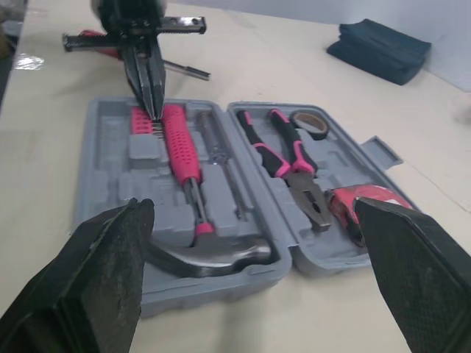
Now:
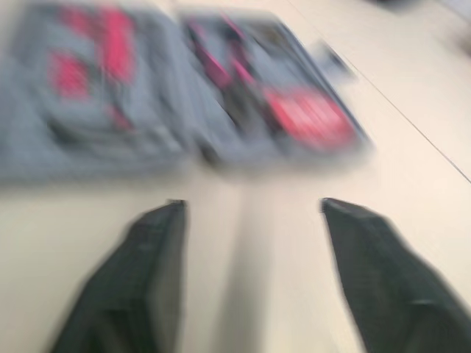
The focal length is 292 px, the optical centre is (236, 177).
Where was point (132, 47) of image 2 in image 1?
[192, 139]
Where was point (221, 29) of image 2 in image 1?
[263, 112]
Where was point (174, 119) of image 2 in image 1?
[254, 222]
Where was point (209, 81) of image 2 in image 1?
[272, 174]
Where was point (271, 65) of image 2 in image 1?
[320, 149]
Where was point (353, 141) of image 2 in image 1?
hidden
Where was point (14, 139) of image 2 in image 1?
hidden
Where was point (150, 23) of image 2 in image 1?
[201, 112]
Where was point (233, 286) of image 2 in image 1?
out of view
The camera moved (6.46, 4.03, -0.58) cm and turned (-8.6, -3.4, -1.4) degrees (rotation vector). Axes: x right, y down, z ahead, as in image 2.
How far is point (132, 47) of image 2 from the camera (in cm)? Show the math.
Same point in image 1: (192, 139)
Lens distortion: small
With the camera's turn undone = (192, 139) rotated by (8.6, 3.4, 1.4) degrees = (210, 93)
Parallax in x = 210 - 132 = 78 px
Pixels from centre = 210 - 236 = -26 px
Depth = (focal length × move right - pixels from centre × move ahead) / parallax = (292 × 6.46 - (-26) × (-0.58)) / 78 = (1886.32 - 15.08) / 78 = 1871.24 / 78 = 24.0 cm
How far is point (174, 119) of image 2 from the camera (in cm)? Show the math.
Same point in image 1: (254, 222)
Lens distortion: small
With the camera's turn undone = (254, 222) rotated by (8.6, 3.4, 1.4) degrees = (271, 179)
Parallax in x = 271 - 174 = 97 px
Pixels from centre = 271 - 236 = 35 px
Depth = (focal length × move right - pixels from centre × move ahead) / parallax = (292 × 6.46 - 35 × (-0.58)) / 97 = (1886.32 - (-20.3)) / 97 = 1906.62 / 97 = 19.7 cm
